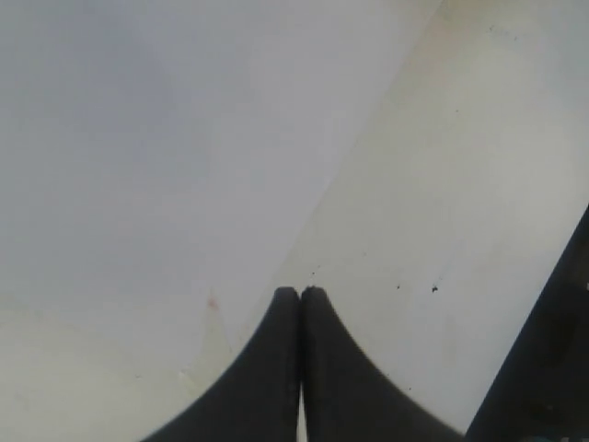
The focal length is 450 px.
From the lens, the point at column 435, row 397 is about 23cm away.
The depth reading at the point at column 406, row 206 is 20cm.
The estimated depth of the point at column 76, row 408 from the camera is 14cm.
